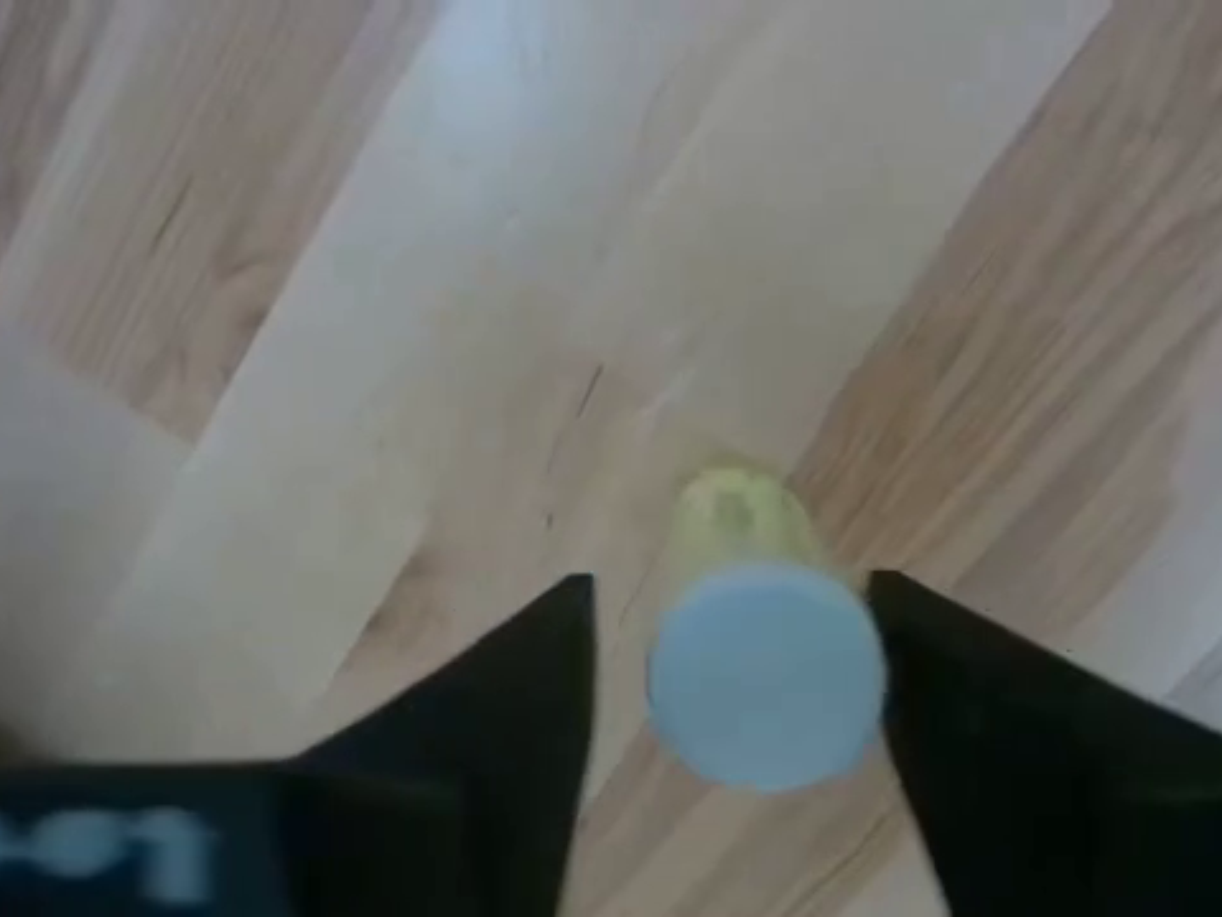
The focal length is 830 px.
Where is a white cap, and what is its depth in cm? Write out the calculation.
Location: (770, 658)
Edges: (647, 677), (884, 677)
Apparent size = 884 - 647 = 237 px
Physical size ~ 2.5 cm
Depth = focal length * physical size / apparent size = 830 * 2.5 / 237 = 8.8 cm
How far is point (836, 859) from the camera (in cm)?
19.1
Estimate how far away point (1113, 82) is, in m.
0.148
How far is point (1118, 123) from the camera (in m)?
0.150
